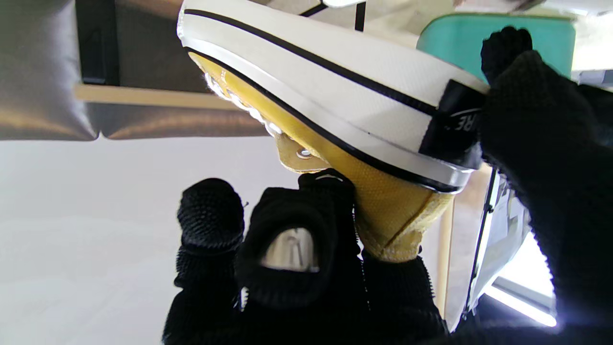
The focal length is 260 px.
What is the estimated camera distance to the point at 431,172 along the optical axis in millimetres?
83

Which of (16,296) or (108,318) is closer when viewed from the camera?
(16,296)

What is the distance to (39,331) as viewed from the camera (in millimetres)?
358

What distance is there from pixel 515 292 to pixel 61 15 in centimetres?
327.0

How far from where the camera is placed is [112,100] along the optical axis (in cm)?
36.3

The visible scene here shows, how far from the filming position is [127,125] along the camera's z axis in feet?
1.27

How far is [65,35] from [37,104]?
0.318ft

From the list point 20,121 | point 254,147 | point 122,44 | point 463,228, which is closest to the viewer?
point 20,121

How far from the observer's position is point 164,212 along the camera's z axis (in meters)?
0.43

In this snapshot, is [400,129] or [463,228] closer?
[400,129]

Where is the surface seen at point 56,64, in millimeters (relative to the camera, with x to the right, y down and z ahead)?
(-330, -135, 330)

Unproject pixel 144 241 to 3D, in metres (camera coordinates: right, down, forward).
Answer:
(-0.274, 0.116, 0.423)

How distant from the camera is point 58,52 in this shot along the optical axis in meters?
0.33

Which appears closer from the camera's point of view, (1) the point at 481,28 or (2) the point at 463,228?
(1) the point at 481,28

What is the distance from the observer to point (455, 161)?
8.2 cm

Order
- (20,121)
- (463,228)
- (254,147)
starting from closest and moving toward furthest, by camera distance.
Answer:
(20,121)
(254,147)
(463,228)

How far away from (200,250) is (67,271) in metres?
0.43

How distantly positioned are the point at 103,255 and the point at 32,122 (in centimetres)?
20.3

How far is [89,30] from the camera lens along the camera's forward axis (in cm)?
35.0

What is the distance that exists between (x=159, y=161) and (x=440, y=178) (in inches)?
17.50

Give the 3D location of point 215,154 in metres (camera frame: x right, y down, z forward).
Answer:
(-0.178, -0.029, 0.478)

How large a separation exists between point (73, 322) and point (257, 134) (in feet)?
1.34

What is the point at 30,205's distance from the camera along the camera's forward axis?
13.25 inches
